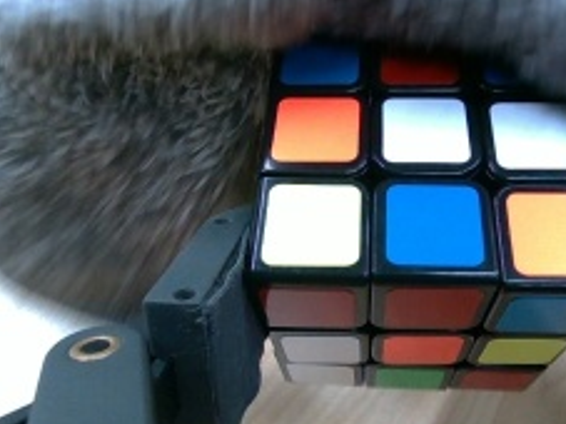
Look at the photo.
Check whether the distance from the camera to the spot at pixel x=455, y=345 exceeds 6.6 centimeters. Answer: yep
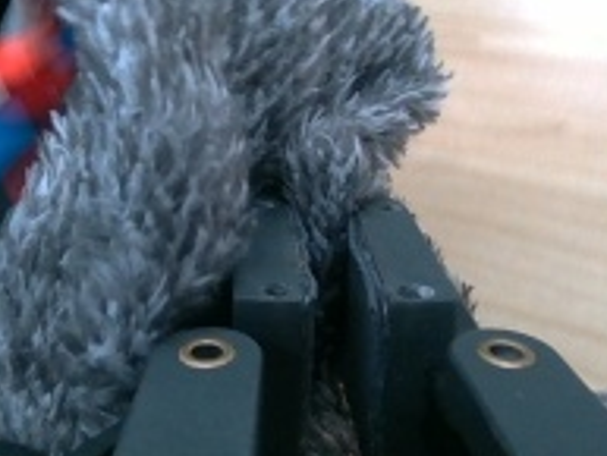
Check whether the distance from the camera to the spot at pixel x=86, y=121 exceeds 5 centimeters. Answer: yep
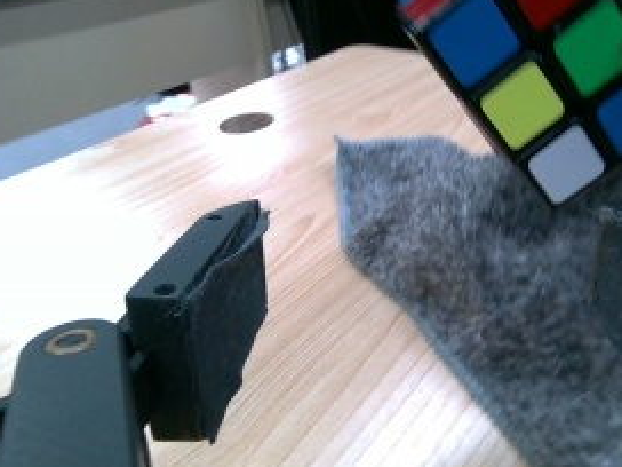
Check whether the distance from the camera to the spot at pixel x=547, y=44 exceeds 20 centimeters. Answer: nope
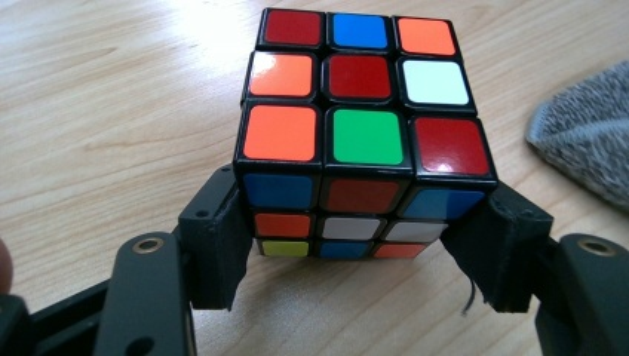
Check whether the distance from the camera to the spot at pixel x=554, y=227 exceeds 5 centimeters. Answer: yep
